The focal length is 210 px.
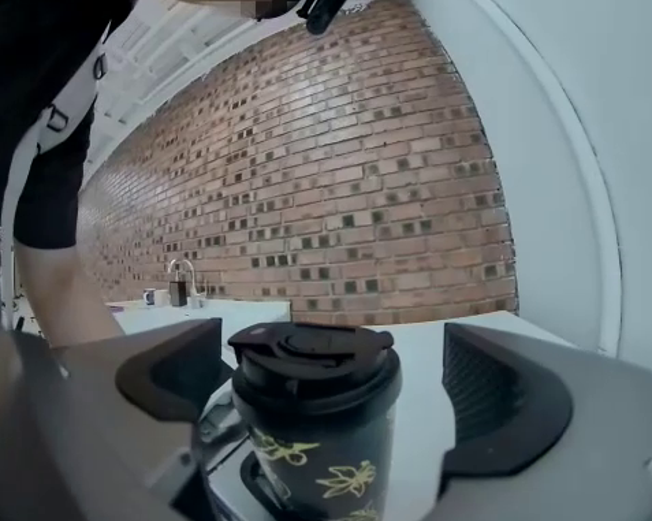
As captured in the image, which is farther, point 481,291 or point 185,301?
point 185,301

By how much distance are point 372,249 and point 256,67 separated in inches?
50.39

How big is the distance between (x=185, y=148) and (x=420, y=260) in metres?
1.509

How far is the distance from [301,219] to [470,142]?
28.30 inches

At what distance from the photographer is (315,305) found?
31.58 inches

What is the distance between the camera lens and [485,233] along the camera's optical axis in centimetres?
59.4

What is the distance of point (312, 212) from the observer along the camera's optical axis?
79.1cm

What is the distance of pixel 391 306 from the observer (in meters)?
0.711

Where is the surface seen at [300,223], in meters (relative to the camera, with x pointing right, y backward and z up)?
(-0.104, -0.810, 0.146)

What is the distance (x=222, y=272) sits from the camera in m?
0.955

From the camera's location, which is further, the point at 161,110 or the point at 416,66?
the point at 161,110

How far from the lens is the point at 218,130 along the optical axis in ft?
3.188

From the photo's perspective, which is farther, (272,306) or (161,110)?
(161,110)

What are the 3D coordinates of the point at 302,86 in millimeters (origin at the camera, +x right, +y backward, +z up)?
(-117, -789, 842)

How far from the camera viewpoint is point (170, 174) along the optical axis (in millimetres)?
1128

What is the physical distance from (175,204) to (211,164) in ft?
1.221

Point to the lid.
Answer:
(313, 361)

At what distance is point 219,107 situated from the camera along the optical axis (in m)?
0.978
